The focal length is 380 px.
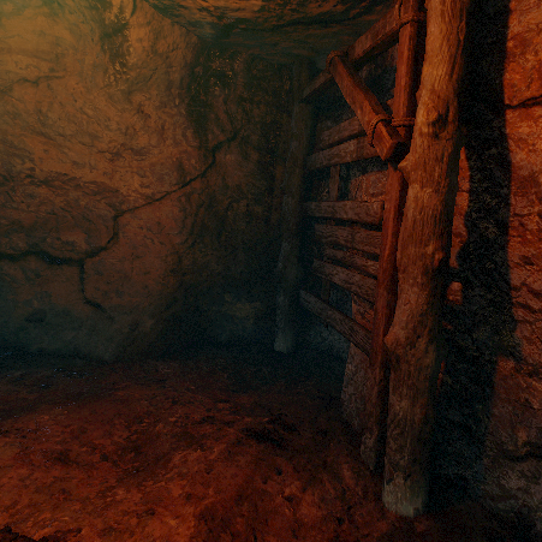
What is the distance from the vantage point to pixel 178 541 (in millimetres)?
2565

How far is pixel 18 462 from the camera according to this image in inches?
130

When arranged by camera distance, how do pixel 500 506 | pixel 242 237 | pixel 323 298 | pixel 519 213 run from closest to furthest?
1. pixel 519 213
2. pixel 500 506
3. pixel 323 298
4. pixel 242 237

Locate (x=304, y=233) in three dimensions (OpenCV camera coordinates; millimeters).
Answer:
(583, -637, 6346)

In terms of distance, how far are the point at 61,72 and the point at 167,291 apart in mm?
3150

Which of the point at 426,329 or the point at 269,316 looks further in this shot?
the point at 269,316

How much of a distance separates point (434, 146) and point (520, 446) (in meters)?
2.34

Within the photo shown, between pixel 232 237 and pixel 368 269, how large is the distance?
2.91m

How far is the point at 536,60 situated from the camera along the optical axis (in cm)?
235

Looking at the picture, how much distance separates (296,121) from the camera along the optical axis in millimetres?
5739

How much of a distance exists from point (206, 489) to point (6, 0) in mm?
5558

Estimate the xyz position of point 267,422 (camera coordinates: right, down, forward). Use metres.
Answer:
(-0.01, 1.50, 4.03)

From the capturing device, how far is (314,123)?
19.7ft

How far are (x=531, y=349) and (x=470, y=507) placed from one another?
1331 mm

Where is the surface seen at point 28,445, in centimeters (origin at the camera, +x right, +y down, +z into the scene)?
(-194, 139, 349)

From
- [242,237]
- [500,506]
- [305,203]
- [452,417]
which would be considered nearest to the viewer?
[500,506]

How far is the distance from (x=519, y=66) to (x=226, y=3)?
326 cm

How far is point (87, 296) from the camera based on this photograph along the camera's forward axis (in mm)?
5717

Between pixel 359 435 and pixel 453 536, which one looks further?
pixel 359 435

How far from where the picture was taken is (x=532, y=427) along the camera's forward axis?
276cm

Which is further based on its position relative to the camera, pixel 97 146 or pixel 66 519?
pixel 97 146

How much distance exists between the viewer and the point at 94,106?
16.7 ft

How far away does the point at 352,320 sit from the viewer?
4.31 metres
